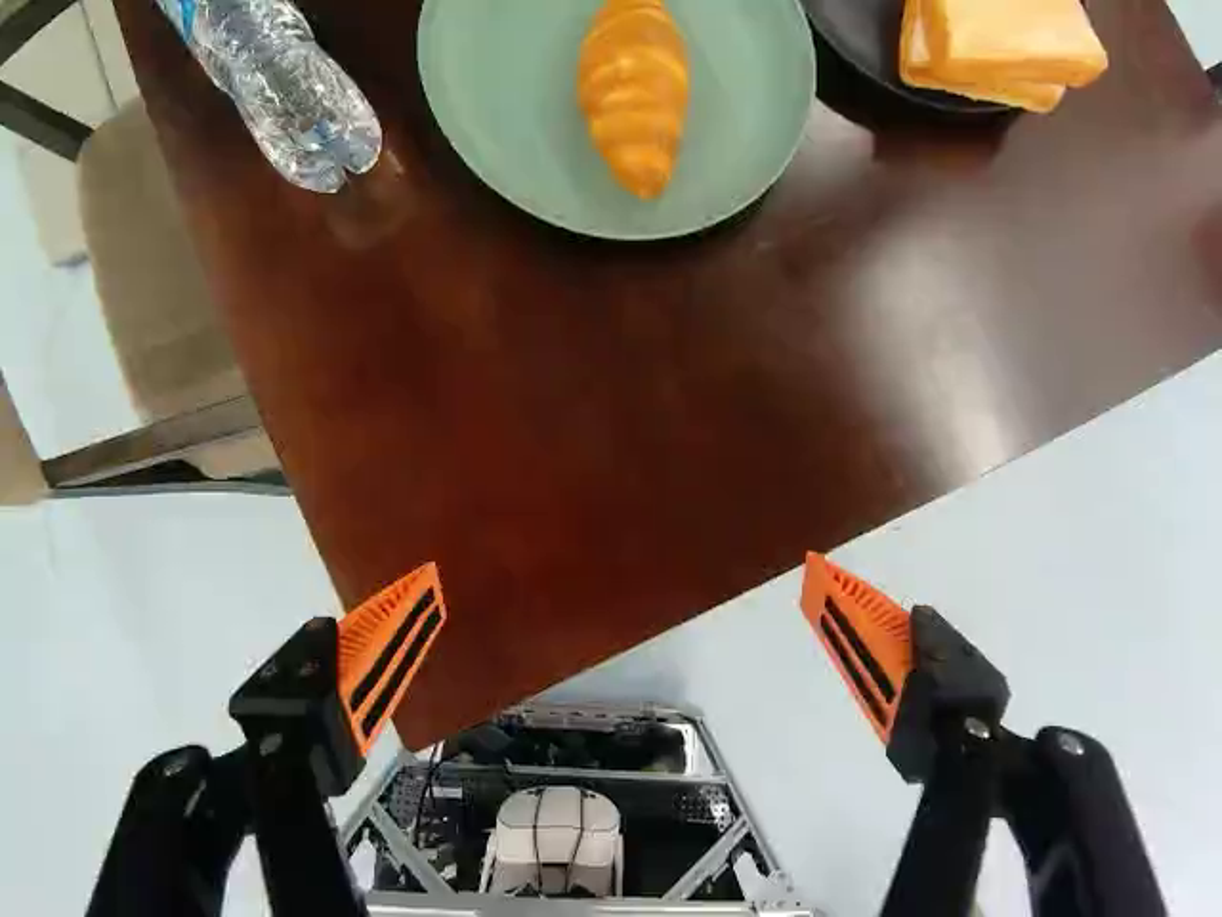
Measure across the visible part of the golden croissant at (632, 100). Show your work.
Actual span ≈ 6.5 cm
Endpoints: (579, 100), (688, 100)
Span in pixels = 688 - 579 = 109 px
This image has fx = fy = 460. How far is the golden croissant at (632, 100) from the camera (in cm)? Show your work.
Distance from the camera = focal length * actual span / span in pixels = 460 * 6.5 / 109 = 27.4 cm
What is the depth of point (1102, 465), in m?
1.085
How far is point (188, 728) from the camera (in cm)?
88.4
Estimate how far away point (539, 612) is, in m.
0.281
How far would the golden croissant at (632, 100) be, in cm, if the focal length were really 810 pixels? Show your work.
Distance from the camera = focal length * actual span / span in pixels = 810 * 6.5 / 109 = 48.3 cm
